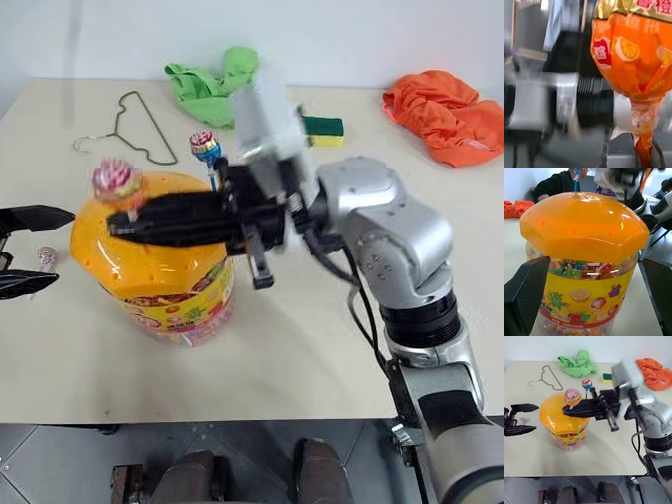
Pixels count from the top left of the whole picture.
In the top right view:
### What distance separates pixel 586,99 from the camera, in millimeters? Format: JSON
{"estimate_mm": 339}

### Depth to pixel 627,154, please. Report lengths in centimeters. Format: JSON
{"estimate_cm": 8.2}

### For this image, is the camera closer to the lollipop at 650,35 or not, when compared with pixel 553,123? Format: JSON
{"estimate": true}

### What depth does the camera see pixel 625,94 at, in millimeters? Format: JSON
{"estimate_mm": 88}

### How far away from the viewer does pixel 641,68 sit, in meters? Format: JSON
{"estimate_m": 0.085}

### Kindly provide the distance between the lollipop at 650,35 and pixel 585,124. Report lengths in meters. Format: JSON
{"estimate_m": 0.268}

